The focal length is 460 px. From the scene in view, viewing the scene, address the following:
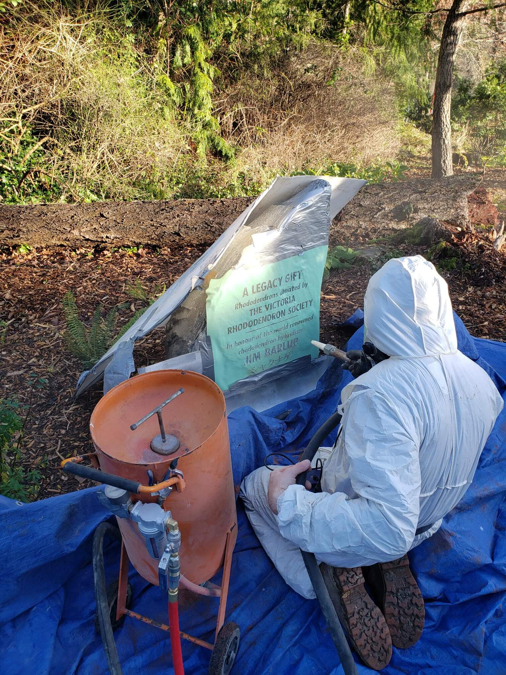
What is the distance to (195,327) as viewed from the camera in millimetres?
2816

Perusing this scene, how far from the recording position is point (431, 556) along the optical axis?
6.63 ft

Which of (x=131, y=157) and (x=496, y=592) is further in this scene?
(x=131, y=157)

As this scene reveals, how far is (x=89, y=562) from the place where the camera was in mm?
2082

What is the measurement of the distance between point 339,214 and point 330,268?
1318 millimetres

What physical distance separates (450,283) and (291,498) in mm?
3486

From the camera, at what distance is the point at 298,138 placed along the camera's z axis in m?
9.05

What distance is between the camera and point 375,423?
146 cm

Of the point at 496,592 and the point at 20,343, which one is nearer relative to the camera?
the point at 496,592

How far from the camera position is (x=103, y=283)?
4766mm

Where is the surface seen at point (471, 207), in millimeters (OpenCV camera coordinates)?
(2636, -1574, 5496)

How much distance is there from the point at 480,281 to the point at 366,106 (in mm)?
7755

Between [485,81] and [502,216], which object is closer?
[502,216]

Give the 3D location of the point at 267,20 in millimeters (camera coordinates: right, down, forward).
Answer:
(293, -6233, 8969)

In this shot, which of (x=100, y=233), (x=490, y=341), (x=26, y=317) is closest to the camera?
(x=490, y=341)

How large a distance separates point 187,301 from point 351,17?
10175mm

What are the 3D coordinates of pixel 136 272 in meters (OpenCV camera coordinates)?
(-1.27, -0.71, 4.97)

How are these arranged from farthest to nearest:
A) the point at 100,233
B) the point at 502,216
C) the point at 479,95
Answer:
1. the point at 479,95
2. the point at 502,216
3. the point at 100,233

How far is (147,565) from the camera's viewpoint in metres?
1.62

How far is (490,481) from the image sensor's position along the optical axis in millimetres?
2350

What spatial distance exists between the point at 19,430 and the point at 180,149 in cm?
645

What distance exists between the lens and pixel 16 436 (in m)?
2.92

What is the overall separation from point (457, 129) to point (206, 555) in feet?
42.9
